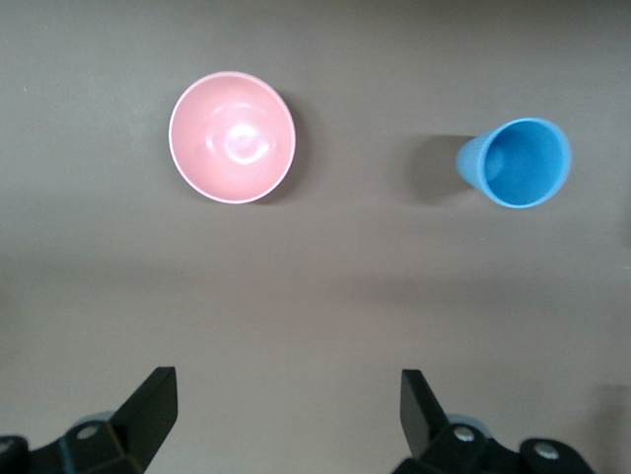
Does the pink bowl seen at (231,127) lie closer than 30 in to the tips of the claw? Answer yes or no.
Yes
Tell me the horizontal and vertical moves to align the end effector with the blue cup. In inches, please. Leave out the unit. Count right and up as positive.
[+9.4, +4.4]
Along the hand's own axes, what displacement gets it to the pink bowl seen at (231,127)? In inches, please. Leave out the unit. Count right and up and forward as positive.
[-3.4, +6.1, +11.8]
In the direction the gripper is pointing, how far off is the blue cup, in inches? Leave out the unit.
10.9
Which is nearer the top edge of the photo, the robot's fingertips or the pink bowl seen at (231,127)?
The pink bowl seen at (231,127)
